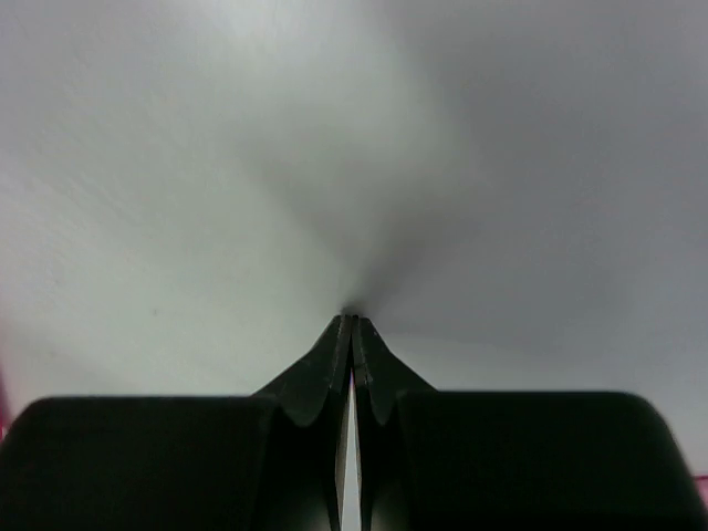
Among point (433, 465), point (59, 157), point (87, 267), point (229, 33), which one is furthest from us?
point (87, 267)

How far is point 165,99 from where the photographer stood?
0.11 meters

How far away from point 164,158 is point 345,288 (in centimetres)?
6.6

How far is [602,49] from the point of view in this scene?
0.290 ft

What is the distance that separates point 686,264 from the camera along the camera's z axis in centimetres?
11.9

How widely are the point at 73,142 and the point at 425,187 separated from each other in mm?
97

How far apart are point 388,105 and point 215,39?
1.65 inches

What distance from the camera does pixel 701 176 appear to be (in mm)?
103

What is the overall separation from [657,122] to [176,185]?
122mm

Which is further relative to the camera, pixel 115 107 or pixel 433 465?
pixel 115 107

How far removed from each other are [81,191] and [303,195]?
0.07m

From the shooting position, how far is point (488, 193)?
11.3 cm

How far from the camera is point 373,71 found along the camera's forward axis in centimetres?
9.7

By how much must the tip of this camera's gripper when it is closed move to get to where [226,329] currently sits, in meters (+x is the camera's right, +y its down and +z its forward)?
(-0.047, 0.004, 0.016)

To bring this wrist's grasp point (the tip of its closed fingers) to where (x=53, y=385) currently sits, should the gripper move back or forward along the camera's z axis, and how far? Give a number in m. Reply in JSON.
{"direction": "forward", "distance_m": 0.064}

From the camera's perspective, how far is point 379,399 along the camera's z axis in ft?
0.25

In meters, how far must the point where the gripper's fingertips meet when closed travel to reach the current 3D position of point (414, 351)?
0.03

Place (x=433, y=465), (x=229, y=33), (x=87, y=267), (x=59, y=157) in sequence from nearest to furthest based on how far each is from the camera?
1. (x=433, y=465)
2. (x=229, y=33)
3. (x=59, y=157)
4. (x=87, y=267)

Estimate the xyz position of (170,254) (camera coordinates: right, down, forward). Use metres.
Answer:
(-0.059, -0.003, 0.143)

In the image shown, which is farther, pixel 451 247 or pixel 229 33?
pixel 451 247

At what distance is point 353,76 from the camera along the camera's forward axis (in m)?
0.10

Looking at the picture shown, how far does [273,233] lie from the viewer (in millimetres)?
132

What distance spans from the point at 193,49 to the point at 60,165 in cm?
5.9

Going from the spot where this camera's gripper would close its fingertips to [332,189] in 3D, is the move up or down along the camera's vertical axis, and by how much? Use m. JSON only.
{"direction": "up", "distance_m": 0.041}

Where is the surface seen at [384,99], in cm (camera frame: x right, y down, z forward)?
(0.8, -3.8, 10.1)

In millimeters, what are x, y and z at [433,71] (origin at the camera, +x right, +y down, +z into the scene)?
(18, -42, 95)
